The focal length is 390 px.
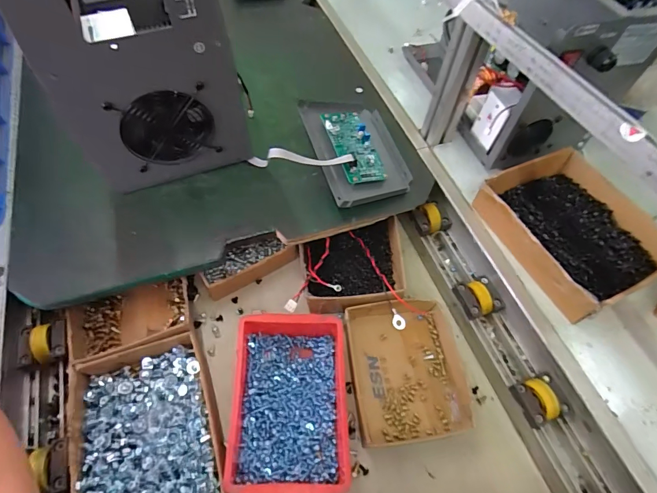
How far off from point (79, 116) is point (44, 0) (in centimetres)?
13.6

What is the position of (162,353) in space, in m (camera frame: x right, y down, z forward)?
(-0.217, 0.140, 0.512)

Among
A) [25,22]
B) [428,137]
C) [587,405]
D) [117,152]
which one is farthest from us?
[428,137]

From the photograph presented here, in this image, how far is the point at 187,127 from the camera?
518 mm

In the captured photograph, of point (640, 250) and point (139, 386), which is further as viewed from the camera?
point (640, 250)

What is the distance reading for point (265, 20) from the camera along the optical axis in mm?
824

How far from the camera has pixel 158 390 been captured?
19.07 inches

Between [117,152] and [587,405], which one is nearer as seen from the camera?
[587,405]

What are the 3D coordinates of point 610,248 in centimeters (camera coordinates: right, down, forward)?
(39.0, 0.3, 54.3)

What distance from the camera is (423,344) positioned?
551 millimetres

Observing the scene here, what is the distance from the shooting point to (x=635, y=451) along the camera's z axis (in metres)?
0.427

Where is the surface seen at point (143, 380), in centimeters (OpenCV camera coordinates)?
(-23.4, 16.9, 49.5)

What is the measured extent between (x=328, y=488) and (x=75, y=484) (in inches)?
10.38

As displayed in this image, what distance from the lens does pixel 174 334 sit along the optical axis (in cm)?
49.8

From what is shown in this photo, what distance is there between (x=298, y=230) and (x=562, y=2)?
484 mm

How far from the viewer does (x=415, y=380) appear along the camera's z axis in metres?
0.525

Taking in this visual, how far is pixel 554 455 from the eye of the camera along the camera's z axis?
47.1 cm

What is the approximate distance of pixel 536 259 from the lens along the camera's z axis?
20.09 inches

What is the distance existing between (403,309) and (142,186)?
0.416m

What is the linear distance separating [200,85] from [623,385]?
0.620 meters

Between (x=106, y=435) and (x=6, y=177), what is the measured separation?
42.6cm

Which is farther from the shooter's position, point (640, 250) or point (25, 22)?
point (640, 250)

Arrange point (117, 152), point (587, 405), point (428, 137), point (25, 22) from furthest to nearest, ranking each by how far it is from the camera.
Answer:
point (428, 137), point (117, 152), point (587, 405), point (25, 22)
